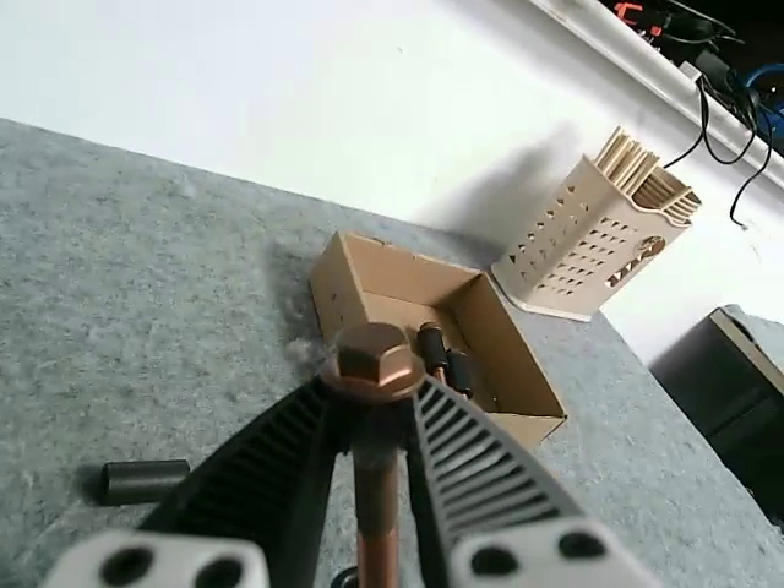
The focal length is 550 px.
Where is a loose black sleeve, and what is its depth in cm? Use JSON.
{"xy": [146, 482], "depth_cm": 23.7}
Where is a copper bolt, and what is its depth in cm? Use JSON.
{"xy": [371, 366], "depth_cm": 11.3}
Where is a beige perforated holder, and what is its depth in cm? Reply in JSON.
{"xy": [600, 234], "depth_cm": 54.0}
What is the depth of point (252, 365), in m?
0.335
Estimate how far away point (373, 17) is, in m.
0.420
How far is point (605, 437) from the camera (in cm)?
49.7
